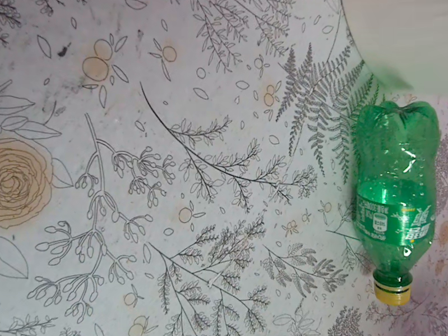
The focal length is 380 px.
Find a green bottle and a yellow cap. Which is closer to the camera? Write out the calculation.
Green bottle: at (397, 135), depth ≈ 28.1 cm
Yellow cap: at (393, 296), depth ≈ 32.5 cm
Depths: 28.1 < 32.5
Closer: green bottle
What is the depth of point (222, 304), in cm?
25.9
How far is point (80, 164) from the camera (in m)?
0.192
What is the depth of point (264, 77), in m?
0.256
